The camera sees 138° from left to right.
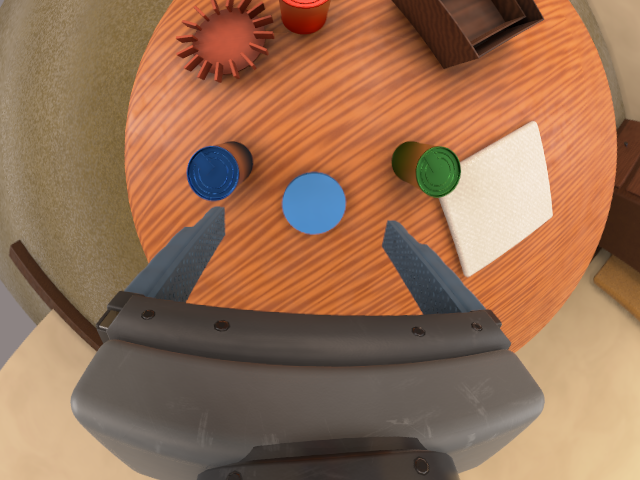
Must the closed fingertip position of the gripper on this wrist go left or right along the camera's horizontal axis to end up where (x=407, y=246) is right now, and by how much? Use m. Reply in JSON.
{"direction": "right", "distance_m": 0.069}

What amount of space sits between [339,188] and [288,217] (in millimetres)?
82

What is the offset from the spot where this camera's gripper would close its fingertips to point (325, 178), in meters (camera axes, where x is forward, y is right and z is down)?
(0.146, 0.018, -0.073)

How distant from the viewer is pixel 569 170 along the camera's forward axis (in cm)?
37.7

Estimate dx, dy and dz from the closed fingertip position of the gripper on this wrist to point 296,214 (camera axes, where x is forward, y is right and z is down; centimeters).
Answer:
(16.4, -2.2, -2.6)

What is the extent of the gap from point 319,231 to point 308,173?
0.086 metres

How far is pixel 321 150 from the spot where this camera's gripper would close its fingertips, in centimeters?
18.0

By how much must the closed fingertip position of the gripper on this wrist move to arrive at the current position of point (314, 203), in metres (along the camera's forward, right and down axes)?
(0.160, 0.003, -0.041)

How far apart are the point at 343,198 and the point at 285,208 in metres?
0.082

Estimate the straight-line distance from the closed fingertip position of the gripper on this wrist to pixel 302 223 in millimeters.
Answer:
172

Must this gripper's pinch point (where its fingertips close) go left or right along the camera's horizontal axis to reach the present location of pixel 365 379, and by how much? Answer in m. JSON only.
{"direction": "right", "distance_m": 0.022}

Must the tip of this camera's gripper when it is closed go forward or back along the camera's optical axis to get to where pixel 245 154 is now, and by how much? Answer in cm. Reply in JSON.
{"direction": "forward", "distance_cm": 10.5}

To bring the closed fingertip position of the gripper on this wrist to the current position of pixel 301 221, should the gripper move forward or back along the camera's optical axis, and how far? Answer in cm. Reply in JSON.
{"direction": "forward", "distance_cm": 16.9}

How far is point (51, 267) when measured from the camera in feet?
3.924

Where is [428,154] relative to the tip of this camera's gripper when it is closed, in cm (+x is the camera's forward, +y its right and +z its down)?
(6.5, 13.4, -8.6)

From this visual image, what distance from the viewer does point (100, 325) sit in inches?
2.65

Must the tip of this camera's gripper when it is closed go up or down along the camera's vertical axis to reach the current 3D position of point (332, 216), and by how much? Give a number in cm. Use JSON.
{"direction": "up", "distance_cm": 2.3}

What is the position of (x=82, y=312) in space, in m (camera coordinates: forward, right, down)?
(1.360, -1.764, 0.539)

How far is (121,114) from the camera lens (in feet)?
3.009

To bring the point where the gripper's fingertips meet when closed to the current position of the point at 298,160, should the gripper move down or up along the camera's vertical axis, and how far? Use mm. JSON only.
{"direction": "up", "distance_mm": 99}
